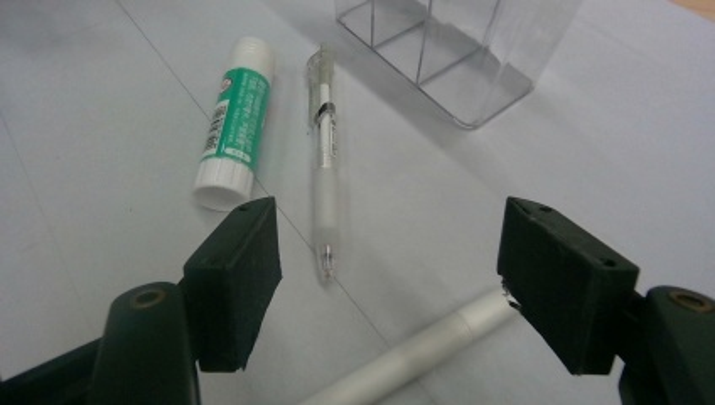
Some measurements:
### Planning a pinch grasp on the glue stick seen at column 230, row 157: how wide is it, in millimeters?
24 mm

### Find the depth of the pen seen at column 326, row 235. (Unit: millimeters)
168 mm

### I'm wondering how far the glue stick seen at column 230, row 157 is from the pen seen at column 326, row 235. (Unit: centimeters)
5.5 cm

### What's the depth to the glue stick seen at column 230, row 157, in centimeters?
16.2 cm

